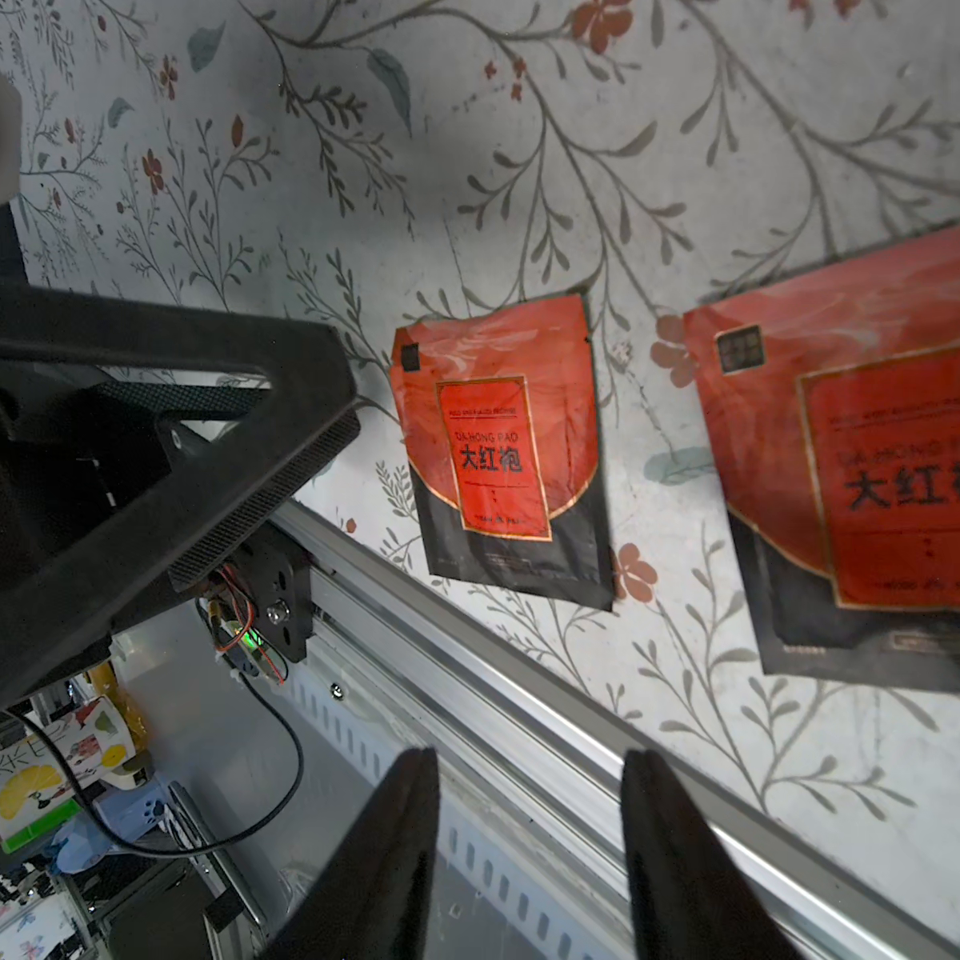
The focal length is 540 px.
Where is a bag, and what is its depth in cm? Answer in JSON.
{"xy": [496, 378], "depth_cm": 16.7}
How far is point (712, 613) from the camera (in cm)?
14.9
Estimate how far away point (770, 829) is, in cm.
15.7
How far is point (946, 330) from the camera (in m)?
0.100
